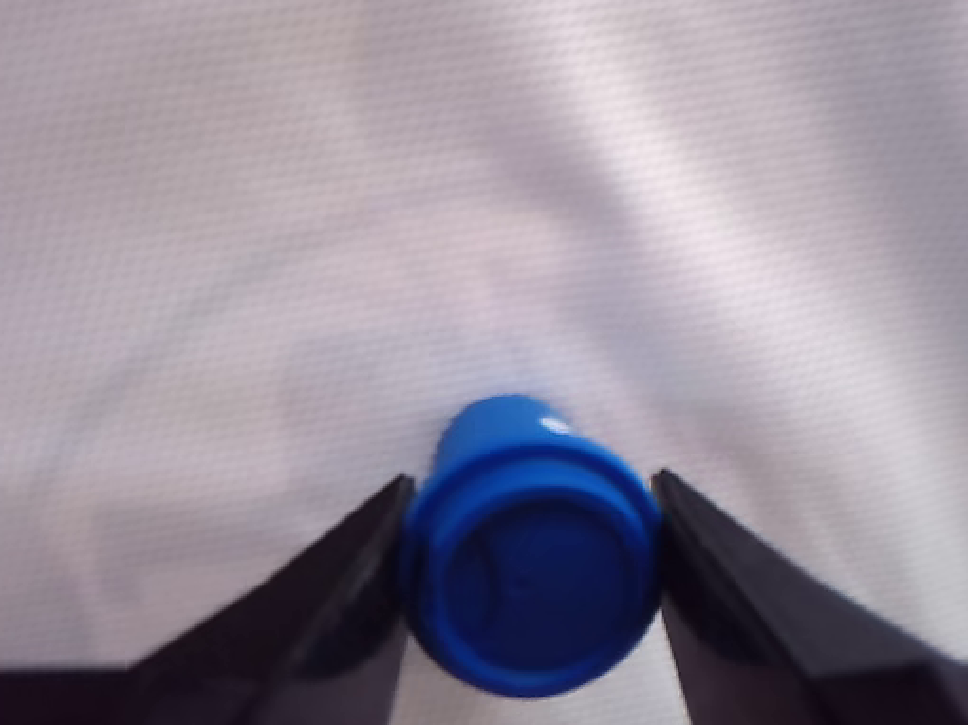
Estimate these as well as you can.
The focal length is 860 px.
<question>Edge to edge, how wide is the blue coffee capsule @ column 530, row 577?
(A) 6.7 centimeters
(B) 0.9 centimeters
(C) 1.8 centimeters
(D) 3.4 centimeters</question>
<answer>D</answer>
<question>Identify whichever of the white-clothed worktop @ column 490, row 133 and the blue coffee capsule @ column 530, row 577 lies farther from the camera.
(A) the blue coffee capsule
(B) the white-clothed worktop</question>
<answer>B</answer>
